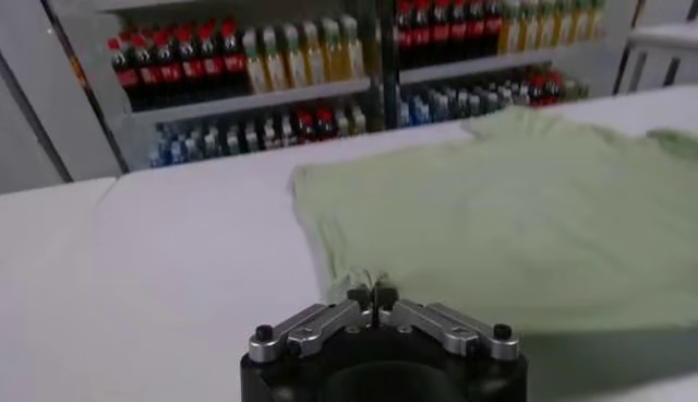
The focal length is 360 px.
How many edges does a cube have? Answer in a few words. Twelve edges
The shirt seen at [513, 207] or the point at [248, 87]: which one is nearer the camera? shirt seen at [513, 207]
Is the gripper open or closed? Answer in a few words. Closed, pinching some cloth
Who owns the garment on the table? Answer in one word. Unknown
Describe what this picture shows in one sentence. A robot gripper holds the edge of a light green shirt over a white table, with shelves of bottled drinks in the background.
